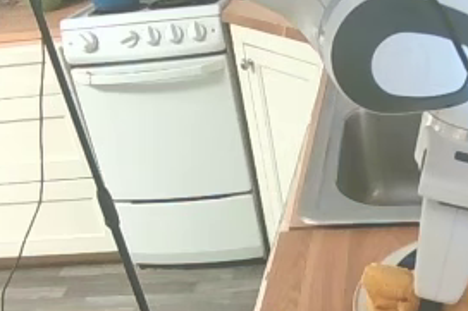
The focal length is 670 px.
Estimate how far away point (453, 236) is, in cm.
48.8
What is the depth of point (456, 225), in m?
0.49
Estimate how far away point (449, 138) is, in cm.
51.1
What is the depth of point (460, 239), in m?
0.49
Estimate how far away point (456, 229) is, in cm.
48.7
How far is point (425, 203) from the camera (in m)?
0.50
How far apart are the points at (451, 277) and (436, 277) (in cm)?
1.1
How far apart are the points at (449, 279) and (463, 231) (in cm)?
3.9
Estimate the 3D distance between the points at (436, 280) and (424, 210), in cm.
5.5
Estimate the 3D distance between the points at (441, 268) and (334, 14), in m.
0.20
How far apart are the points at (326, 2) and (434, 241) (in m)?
0.20
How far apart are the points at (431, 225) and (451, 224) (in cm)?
1.5
